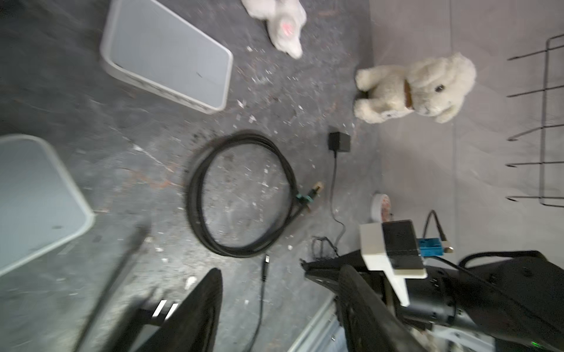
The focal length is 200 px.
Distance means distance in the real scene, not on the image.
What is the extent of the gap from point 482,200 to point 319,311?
1.758ft

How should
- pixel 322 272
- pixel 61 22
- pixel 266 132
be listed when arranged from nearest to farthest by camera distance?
pixel 61 22
pixel 322 272
pixel 266 132

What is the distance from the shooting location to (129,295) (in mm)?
178

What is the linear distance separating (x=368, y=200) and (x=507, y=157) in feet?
1.148

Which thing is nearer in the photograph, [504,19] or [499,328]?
[499,328]

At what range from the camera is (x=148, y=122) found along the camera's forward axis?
7.43 inches

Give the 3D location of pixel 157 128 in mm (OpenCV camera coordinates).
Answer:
(-122, -36, 194)

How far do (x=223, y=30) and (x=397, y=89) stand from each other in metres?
0.390

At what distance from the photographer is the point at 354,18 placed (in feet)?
1.660

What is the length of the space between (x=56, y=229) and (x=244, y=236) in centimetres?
17.4

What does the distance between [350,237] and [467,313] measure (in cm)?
29.0

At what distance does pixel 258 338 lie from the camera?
0.925 ft

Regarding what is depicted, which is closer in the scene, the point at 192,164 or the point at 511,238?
the point at 192,164

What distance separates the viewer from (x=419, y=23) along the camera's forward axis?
0.560 m

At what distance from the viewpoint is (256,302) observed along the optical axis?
0.916 feet

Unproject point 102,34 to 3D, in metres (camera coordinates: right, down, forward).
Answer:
(-0.151, -0.104, 0.166)

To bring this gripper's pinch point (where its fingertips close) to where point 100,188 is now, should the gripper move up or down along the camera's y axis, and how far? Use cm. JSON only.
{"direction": "up", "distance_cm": 3.4}

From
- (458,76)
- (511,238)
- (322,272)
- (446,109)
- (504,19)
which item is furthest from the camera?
(511,238)

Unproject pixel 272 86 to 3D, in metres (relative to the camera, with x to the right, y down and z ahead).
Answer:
(-0.013, -0.115, 0.303)

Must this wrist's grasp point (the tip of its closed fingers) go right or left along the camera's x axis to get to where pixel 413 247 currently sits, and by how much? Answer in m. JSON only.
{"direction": "right", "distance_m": 0.107}

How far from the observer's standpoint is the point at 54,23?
14.7 cm

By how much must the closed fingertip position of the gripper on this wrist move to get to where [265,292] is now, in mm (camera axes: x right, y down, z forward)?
(-22, 124, 197)

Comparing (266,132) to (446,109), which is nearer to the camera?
(266,132)

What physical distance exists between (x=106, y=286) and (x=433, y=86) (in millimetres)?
557

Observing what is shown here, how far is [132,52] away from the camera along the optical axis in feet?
0.533

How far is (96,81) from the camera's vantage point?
0.163 m

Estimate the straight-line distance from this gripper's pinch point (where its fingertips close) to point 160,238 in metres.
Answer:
0.157
